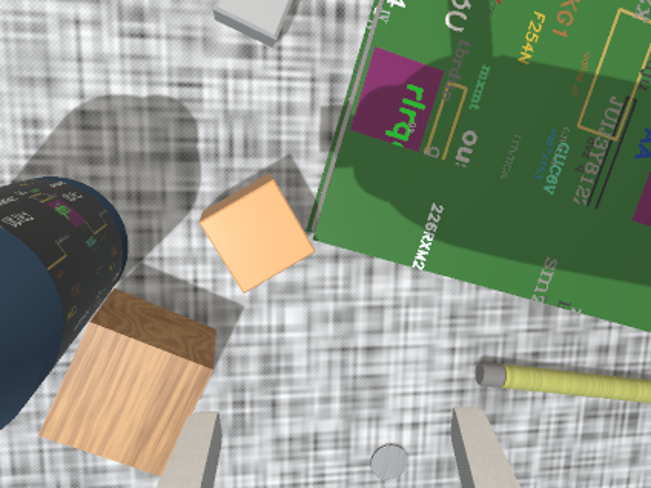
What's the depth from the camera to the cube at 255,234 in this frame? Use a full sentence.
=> The camera sees the cube at 255,234 at a depth of 24.9 centimeters.
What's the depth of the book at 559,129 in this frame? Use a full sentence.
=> The camera sees the book at 559,129 at a depth of 27.0 centimeters.
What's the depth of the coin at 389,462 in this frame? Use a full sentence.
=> The camera sees the coin at 389,462 at a depth of 31.5 centimeters.
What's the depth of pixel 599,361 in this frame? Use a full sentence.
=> The camera sees pixel 599,361 at a depth of 32.5 centimeters.
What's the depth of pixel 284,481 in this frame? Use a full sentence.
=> The camera sees pixel 284,481 at a depth of 31.0 centimeters.
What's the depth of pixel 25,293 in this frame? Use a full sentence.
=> The camera sees pixel 25,293 at a depth of 14.9 centimeters.
